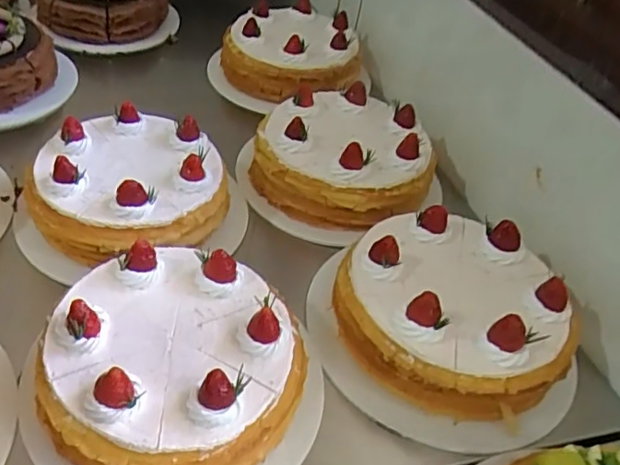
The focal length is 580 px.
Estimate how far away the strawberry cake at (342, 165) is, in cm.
59.4
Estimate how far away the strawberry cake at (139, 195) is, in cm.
53.0
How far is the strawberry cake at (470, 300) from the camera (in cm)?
45.3
